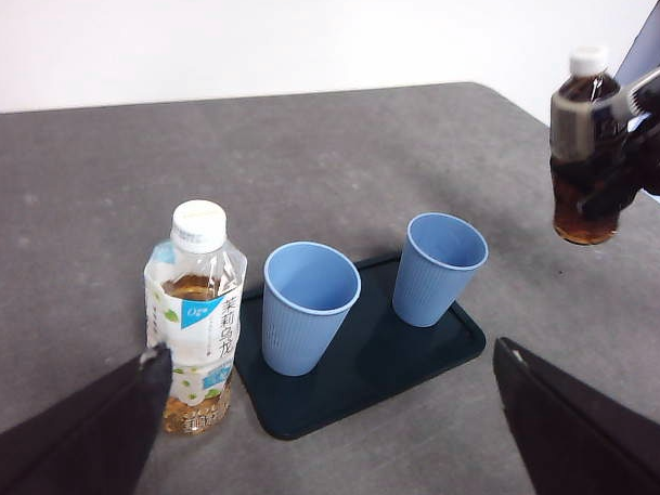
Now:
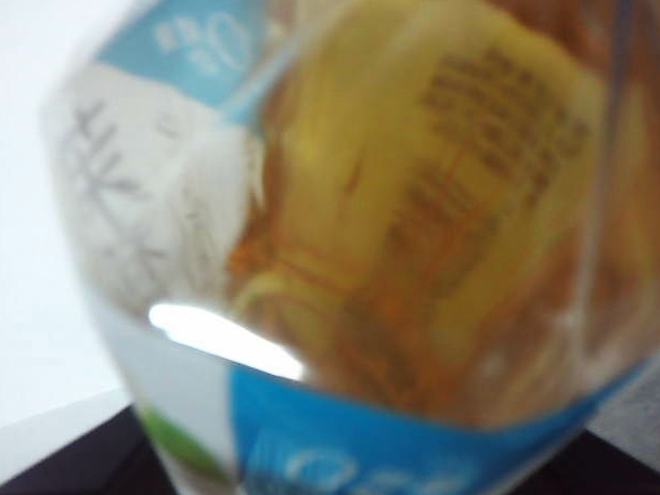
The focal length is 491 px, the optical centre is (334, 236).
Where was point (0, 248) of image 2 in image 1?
out of view
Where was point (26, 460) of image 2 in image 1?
on the gripper
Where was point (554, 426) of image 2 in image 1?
on the gripper
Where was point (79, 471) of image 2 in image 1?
on the gripper
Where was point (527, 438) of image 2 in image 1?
on the gripper
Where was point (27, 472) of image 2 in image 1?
on the gripper
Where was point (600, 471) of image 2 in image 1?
on the gripper
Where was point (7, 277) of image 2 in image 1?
out of view
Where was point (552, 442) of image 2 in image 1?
on the gripper
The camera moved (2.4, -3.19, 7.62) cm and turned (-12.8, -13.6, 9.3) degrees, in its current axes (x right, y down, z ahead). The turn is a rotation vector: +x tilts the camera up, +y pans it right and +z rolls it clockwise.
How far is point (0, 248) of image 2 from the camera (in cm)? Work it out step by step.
Match in image 1: out of view, so can't triangulate
Depth by eye ≈ 45.0 cm
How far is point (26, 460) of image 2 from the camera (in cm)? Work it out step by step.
Match in image 1: it moves with the camera, so can't triangulate
Depth by eye ≈ 7.4 cm
